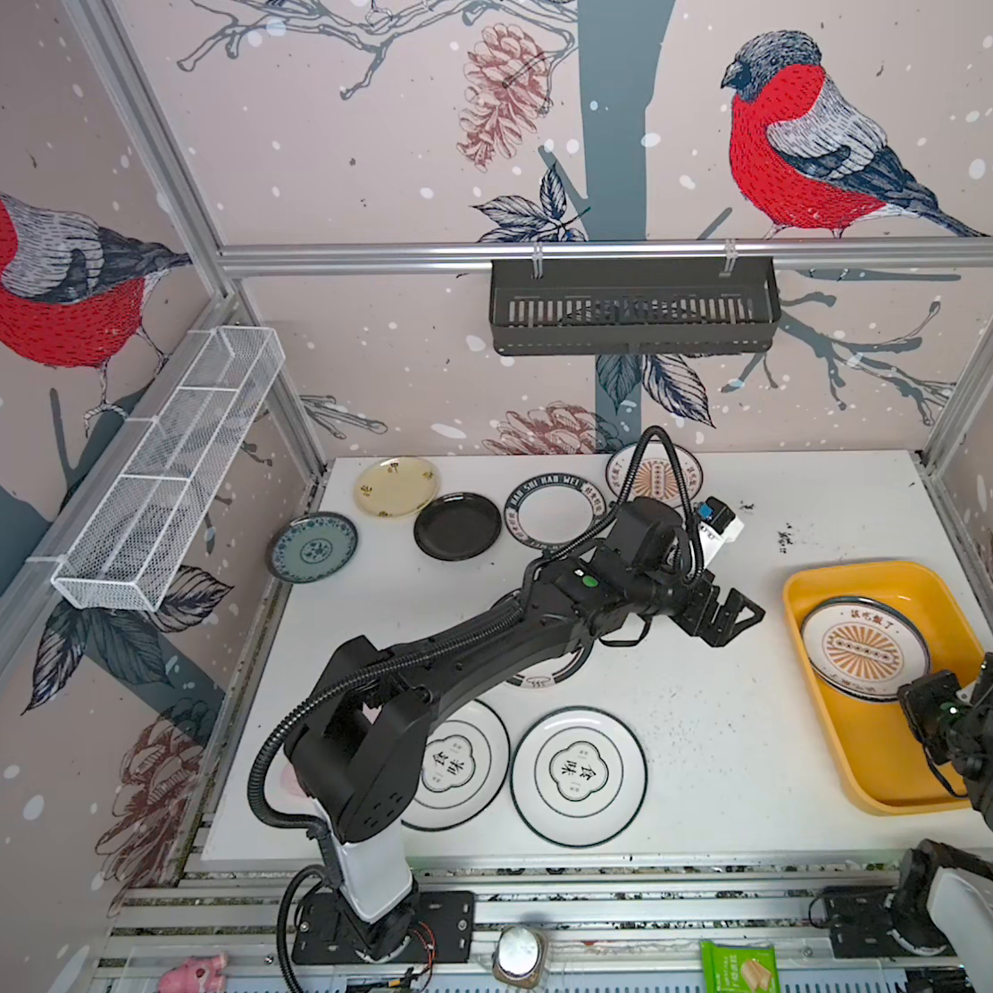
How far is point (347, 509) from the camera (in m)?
1.163
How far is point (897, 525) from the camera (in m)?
1.139
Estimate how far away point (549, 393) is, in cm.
116.7
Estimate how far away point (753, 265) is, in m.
0.924
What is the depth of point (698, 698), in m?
0.926
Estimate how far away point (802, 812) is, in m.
0.832
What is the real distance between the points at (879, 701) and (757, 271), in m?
0.630
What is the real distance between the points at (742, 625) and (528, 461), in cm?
64.5
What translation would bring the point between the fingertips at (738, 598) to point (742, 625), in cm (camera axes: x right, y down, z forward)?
-0.8, 2.3, -5.9
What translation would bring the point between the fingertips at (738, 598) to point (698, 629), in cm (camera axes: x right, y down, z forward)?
-6.3, 2.2, -8.8
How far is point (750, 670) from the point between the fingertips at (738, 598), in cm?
20.2
